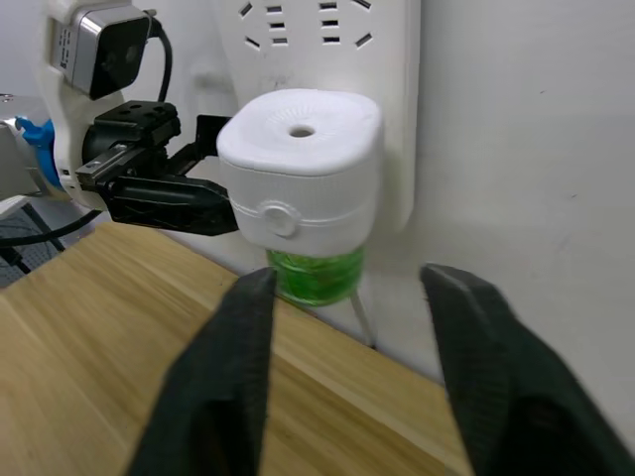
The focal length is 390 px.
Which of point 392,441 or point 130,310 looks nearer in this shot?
point 392,441

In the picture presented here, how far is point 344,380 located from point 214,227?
0.210 metres

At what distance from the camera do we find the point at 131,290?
0.466 metres

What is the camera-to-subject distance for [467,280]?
86 millimetres

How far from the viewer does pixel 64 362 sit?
1.320ft

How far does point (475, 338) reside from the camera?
0.072 meters

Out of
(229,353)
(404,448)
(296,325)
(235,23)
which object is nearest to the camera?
(229,353)

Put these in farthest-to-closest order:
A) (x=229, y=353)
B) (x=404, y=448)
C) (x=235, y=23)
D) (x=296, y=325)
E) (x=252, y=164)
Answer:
(x=296, y=325)
(x=404, y=448)
(x=235, y=23)
(x=252, y=164)
(x=229, y=353)

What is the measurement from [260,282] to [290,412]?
269mm

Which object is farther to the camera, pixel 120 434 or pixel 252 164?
pixel 120 434

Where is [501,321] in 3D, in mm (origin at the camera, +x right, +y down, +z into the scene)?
(34, 15, 71)

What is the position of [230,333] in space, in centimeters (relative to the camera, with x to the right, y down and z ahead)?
(-1.6, 1.7, 7.0)

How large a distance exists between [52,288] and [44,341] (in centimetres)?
9.7

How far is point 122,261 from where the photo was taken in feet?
1.694

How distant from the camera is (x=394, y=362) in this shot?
33.7 cm

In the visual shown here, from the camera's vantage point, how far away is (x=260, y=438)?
75mm

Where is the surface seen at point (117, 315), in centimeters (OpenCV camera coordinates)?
(-22.7, 8.7, 43.9)

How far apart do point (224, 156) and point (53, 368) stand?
15.72 inches

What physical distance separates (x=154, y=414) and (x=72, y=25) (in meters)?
0.177

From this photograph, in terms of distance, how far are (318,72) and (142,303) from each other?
0.376 m

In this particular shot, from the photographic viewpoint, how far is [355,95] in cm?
15.2

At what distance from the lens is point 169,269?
1.580 feet

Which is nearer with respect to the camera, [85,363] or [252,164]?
[252,164]
